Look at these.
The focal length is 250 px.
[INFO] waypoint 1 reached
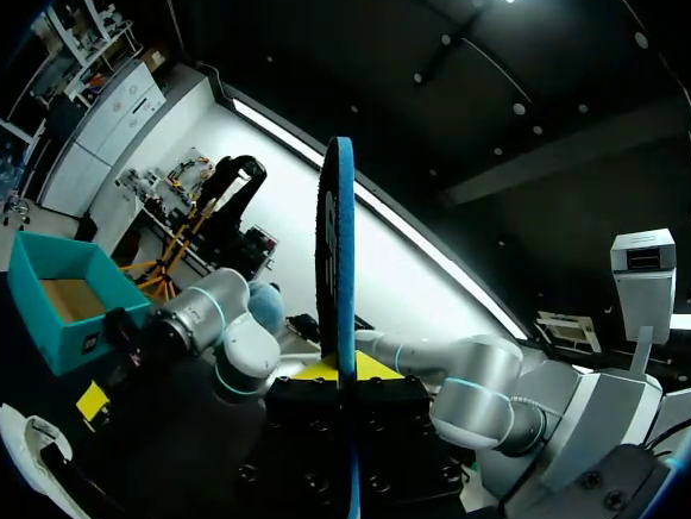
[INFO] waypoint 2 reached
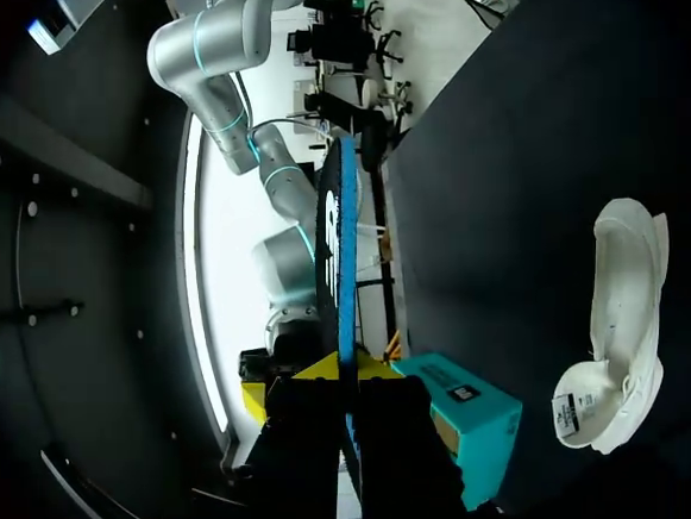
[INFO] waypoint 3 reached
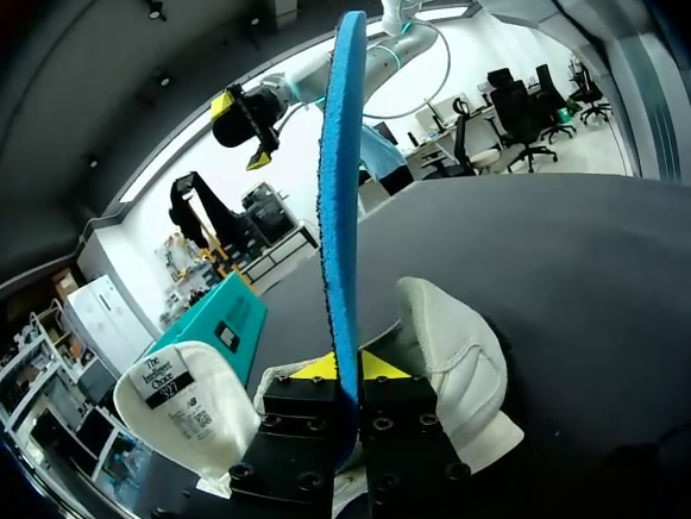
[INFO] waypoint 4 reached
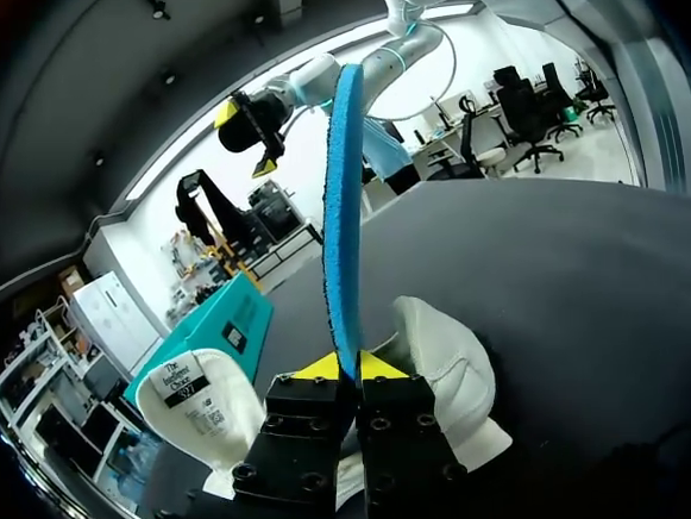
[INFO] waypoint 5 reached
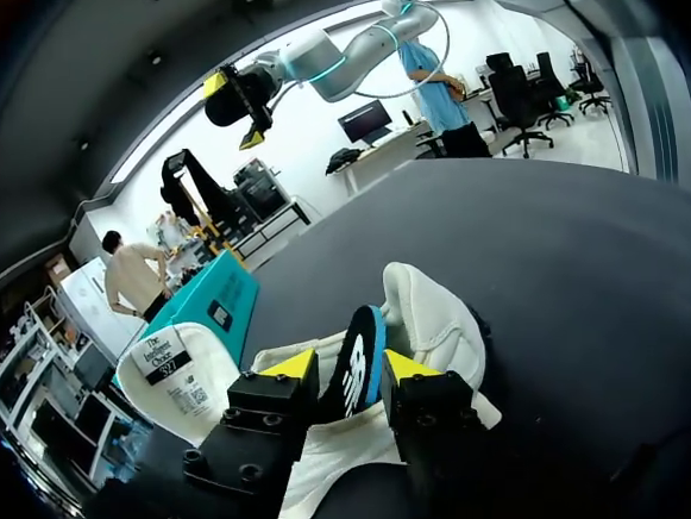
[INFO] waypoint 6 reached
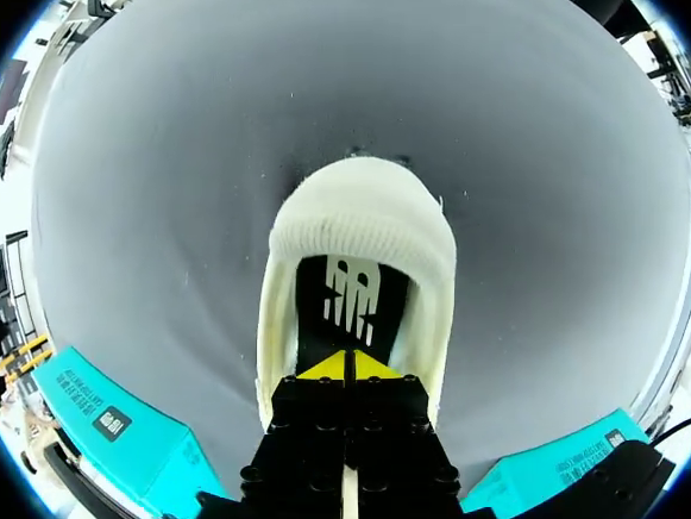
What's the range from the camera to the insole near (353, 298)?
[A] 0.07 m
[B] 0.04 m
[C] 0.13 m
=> [C] 0.13 m
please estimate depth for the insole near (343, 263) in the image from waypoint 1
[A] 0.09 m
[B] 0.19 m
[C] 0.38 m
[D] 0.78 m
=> [A] 0.09 m
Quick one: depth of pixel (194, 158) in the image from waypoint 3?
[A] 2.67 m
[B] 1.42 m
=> [A] 2.67 m
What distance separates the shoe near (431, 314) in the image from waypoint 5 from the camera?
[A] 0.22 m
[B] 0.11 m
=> [B] 0.11 m
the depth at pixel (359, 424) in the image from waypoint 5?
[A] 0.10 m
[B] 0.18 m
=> [A] 0.10 m
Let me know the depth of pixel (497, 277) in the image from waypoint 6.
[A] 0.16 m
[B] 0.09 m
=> [A] 0.16 m
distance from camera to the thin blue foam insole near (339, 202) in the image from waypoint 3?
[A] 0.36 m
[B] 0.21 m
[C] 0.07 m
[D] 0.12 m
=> [C] 0.07 m
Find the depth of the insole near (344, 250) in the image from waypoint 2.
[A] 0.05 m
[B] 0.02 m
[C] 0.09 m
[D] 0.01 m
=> [C] 0.09 m
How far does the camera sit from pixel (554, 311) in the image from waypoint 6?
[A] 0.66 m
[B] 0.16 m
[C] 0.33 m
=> [B] 0.16 m
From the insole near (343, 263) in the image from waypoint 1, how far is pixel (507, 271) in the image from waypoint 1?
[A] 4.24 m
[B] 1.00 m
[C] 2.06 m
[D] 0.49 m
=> [A] 4.24 m
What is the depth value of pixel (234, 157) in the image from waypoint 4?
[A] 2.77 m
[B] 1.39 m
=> [A] 2.77 m
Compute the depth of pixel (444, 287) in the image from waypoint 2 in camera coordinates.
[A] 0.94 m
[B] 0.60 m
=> [B] 0.60 m
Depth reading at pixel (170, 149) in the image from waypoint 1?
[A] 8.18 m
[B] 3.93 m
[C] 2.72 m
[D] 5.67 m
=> [C] 2.72 m
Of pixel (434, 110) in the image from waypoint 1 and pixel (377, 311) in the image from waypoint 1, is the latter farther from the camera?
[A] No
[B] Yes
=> [B] Yes
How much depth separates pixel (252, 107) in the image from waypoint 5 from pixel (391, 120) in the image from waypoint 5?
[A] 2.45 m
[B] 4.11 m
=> [A] 2.45 m
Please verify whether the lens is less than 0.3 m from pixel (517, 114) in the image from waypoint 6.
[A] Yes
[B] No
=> [A] Yes
